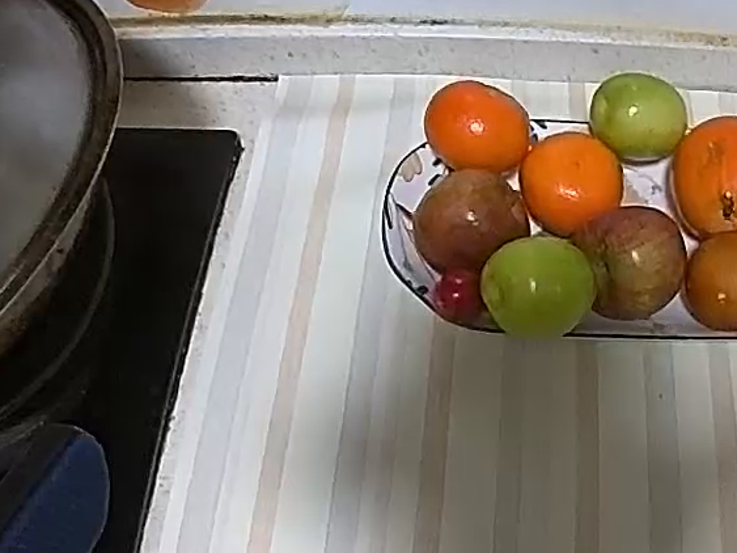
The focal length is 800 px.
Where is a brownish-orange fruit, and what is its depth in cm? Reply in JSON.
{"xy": [733, 281], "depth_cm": 40.4}
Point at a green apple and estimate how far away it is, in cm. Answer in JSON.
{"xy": [638, 117], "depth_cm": 46.8}
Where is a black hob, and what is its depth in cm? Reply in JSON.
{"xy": [164, 226], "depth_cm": 50.2}
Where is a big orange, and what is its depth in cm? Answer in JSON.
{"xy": [733, 176], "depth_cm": 42.9}
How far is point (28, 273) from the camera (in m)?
0.305
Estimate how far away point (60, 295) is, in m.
0.387
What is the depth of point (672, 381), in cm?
43.3
